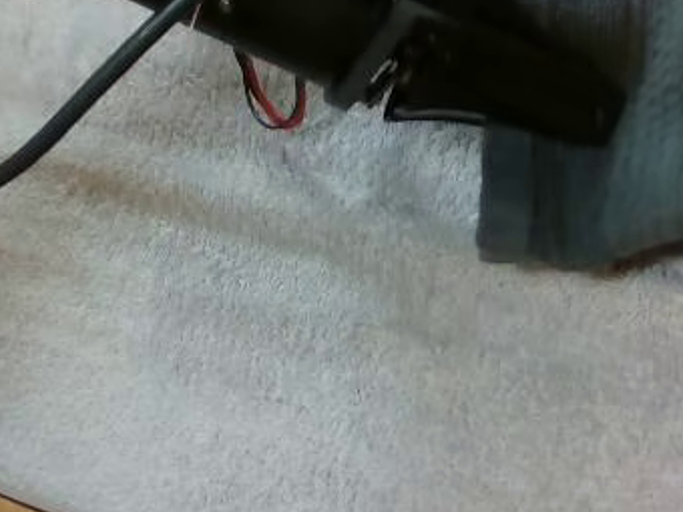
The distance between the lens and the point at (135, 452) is 21.4 inches.
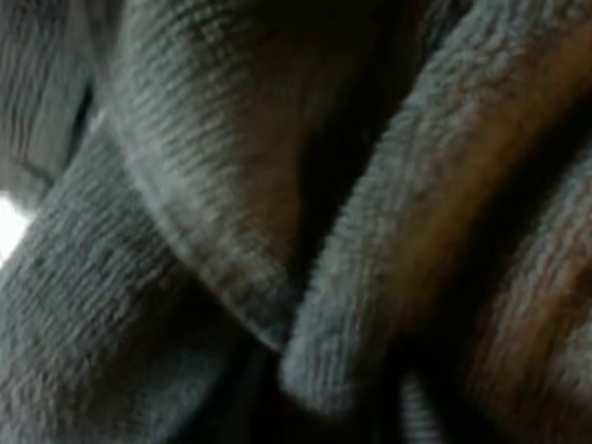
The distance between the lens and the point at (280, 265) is 4.3 inches.
